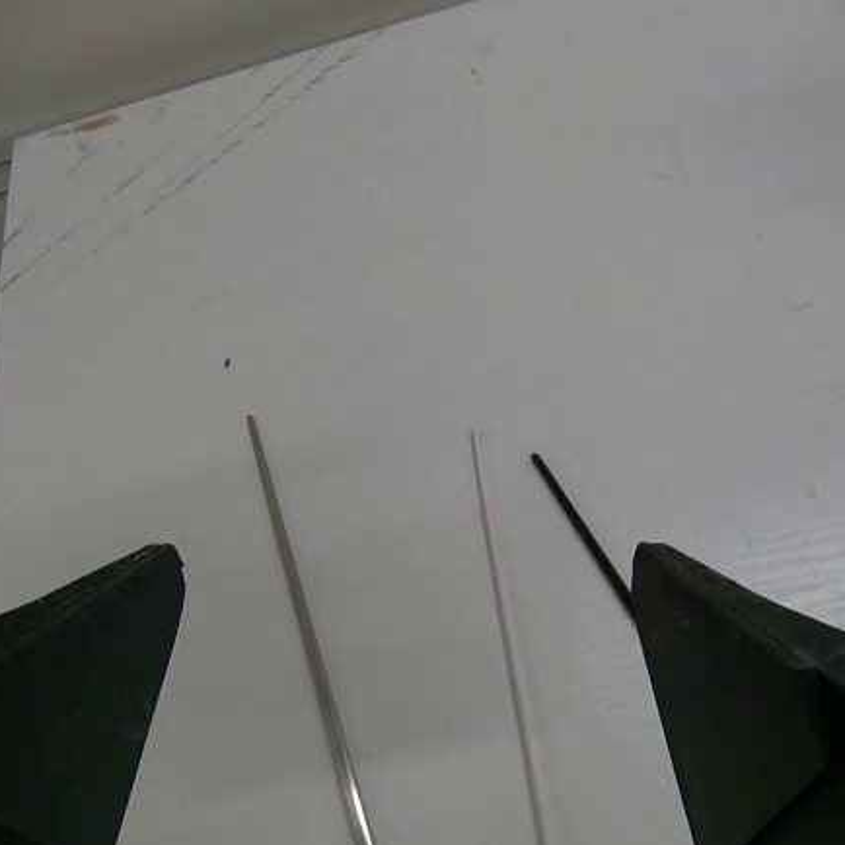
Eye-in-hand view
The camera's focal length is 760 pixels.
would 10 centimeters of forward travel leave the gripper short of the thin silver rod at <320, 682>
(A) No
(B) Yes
A
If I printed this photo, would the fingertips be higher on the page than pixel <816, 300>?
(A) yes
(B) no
B
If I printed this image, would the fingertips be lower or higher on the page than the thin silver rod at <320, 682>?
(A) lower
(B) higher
B
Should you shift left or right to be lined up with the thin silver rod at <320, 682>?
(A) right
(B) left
B
